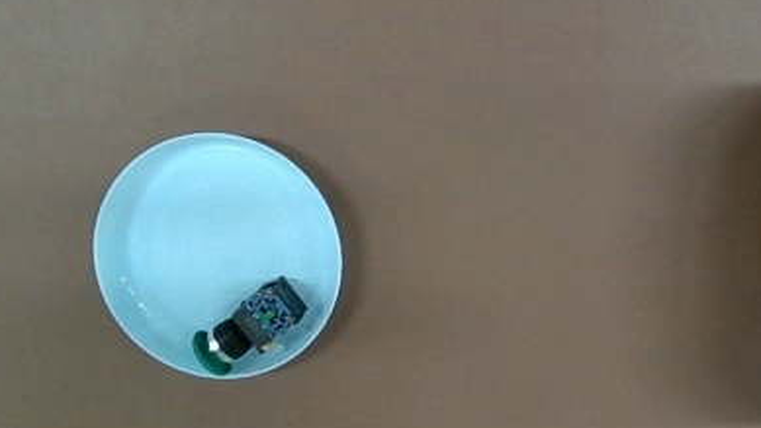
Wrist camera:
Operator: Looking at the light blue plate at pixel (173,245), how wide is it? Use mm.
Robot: 188 mm
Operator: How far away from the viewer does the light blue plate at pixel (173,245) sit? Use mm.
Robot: 570 mm
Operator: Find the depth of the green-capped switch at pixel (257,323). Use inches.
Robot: 21.4 in
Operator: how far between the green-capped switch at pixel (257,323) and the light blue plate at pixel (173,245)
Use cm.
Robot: 9.3 cm
